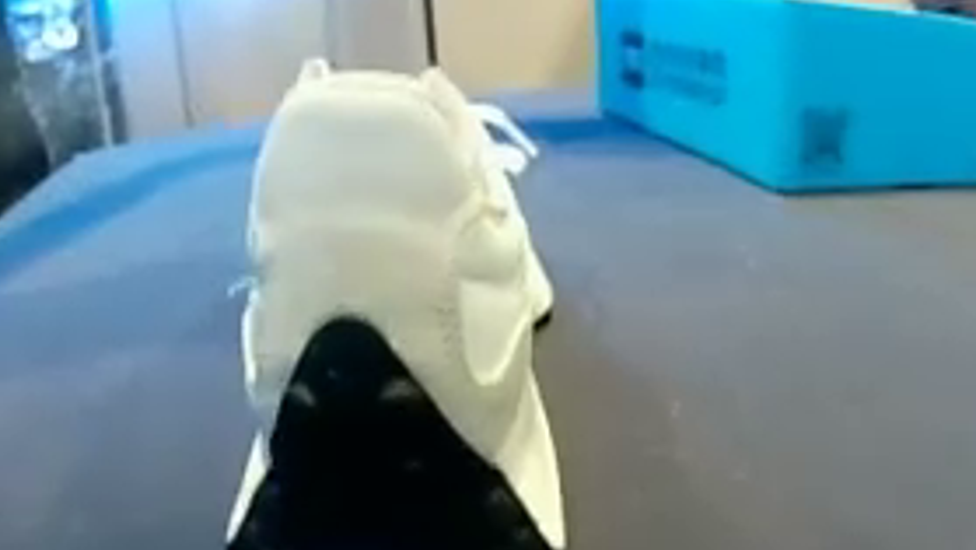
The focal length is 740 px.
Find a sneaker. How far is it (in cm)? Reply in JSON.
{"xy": [393, 359], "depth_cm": 14.6}
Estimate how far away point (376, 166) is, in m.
0.139
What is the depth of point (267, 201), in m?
0.144
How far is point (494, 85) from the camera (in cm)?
199.9
